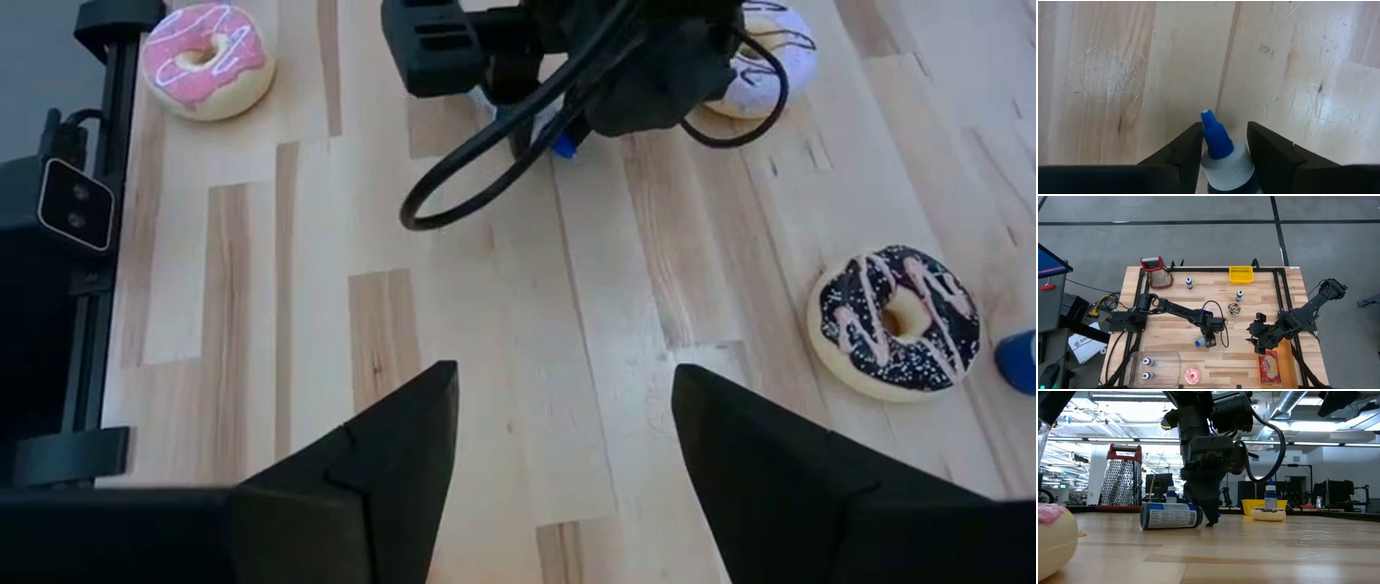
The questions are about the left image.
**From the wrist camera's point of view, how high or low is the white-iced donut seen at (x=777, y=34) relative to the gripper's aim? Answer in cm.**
up by 9 centimeters

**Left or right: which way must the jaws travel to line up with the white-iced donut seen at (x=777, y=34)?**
right

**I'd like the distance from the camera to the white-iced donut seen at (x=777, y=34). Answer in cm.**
33 centimeters

